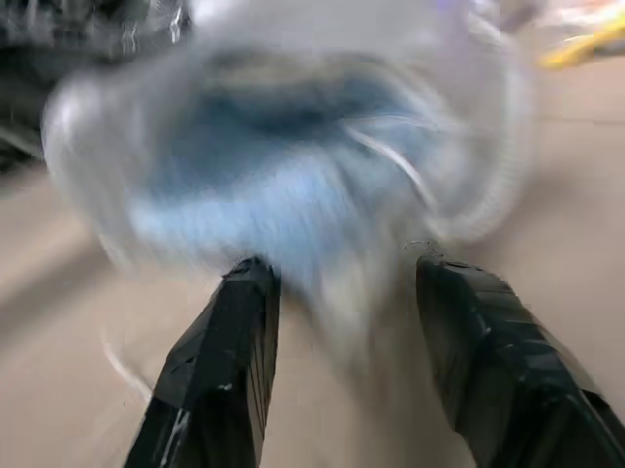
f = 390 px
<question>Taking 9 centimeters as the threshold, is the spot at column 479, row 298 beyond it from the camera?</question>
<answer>no</answer>
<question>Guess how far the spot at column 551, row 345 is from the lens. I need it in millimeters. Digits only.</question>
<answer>63</answer>
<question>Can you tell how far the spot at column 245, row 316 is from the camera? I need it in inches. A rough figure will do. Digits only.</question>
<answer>3</answer>
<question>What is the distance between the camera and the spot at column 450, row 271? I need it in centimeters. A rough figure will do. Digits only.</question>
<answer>8</answer>
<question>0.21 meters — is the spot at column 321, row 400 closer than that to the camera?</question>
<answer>yes</answer>
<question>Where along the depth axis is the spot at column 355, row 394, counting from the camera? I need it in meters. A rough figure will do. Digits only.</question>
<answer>0.10</answer>
